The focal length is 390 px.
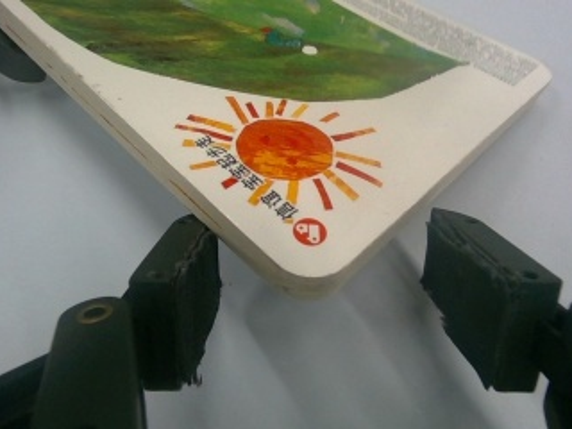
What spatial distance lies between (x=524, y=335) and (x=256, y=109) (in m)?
0.080

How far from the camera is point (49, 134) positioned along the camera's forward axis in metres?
0.164

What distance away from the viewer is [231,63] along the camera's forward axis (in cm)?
11.9

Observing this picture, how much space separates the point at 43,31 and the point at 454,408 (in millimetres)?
158

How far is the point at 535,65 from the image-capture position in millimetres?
143

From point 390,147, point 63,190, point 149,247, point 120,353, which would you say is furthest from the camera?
point 63,190

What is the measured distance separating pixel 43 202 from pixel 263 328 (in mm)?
99

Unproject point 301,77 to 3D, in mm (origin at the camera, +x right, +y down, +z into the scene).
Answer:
(5, -42, 120)

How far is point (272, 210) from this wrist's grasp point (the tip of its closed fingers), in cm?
3.0

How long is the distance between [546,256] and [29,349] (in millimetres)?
152

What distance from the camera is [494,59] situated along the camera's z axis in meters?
0.134

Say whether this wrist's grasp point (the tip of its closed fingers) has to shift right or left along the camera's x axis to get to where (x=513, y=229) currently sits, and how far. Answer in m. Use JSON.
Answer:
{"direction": "right", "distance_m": 0.060}

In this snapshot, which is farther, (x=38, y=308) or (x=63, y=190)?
(x=63, y=190)

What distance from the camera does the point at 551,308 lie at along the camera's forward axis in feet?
0.212

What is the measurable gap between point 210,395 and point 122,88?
3.41 inches

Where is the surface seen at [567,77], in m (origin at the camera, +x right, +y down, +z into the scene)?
(0.105, -0.051, 0.143)

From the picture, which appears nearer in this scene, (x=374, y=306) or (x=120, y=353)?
(x=120, y=353)

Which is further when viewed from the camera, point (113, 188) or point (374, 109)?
point (113, 188)

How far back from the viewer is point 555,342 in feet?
0.206

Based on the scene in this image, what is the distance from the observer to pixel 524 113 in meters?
0.130

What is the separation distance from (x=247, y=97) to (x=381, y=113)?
0.127 ft

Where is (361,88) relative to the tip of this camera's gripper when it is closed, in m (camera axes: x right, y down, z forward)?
(0.014, -0.046, 0.008)

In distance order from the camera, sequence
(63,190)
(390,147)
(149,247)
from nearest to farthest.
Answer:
(390,147)
(149,247)
(63,190)

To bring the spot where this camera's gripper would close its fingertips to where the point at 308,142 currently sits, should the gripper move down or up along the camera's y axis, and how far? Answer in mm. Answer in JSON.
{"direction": "up", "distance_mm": 25}

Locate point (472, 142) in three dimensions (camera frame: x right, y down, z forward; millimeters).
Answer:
(51, -20, 105)

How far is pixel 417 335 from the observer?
109 millimetres

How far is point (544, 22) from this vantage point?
0.520 ft
